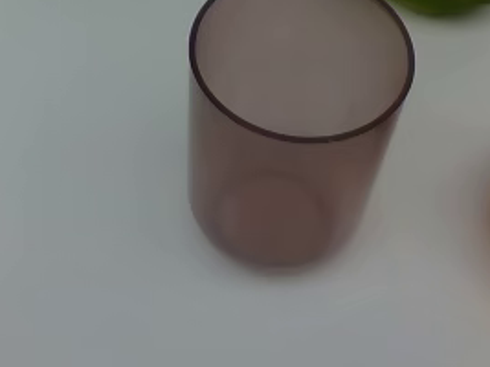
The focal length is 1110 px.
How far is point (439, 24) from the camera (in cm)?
46.2
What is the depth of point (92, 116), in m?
0.428
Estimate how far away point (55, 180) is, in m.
0.410
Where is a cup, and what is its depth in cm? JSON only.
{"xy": [301, 54], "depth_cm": 36.0}
